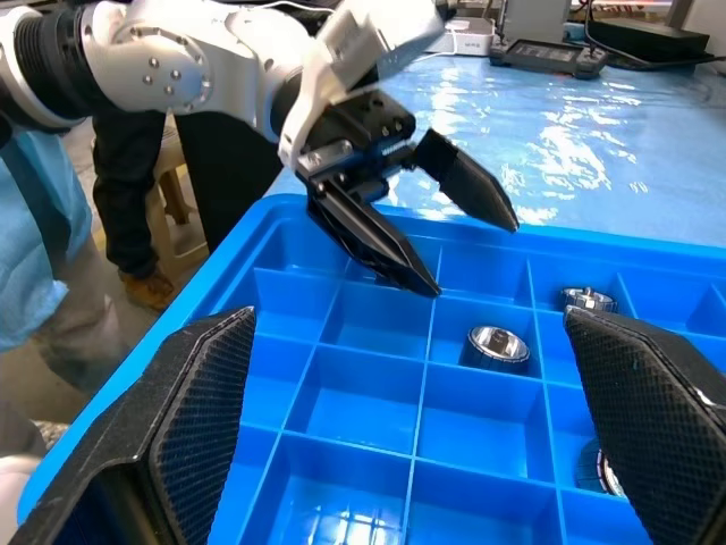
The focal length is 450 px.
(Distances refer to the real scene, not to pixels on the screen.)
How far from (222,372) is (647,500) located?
0.075 m

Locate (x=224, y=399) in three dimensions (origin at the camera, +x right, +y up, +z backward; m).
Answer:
(-0.025, -0.022, -0.081)

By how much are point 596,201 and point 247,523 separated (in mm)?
400

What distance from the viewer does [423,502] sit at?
0.616ft

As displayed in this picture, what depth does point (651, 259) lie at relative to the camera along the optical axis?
10.16 inches

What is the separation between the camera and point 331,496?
189 millimetres

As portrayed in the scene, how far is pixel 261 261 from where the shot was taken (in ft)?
0.901

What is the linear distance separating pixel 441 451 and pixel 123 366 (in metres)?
0.146

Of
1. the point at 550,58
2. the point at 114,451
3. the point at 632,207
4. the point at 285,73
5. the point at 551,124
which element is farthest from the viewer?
the point at 550,58

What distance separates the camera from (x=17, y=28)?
249mm

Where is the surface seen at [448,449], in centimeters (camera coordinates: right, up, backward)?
(4.0, -8.0, -20.9)

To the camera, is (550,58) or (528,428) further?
(550,58)

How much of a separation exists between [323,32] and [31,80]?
186 mm

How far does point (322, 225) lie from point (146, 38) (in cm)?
13.7

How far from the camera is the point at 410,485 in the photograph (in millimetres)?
167

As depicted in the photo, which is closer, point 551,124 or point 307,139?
point 307,139

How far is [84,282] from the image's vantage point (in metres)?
0.826

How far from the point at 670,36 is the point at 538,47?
23.5 centimetres

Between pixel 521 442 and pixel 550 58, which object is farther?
pixel 550 58

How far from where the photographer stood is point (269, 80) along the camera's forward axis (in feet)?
0.794

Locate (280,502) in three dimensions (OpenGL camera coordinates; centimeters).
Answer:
(-3.4, -9.4, -18.6)

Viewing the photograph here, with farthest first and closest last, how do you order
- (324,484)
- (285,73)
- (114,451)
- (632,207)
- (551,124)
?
(551,124) → (632,207) → (285,73) → (324,484) → (114,451)

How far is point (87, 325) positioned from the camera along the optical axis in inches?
34.42
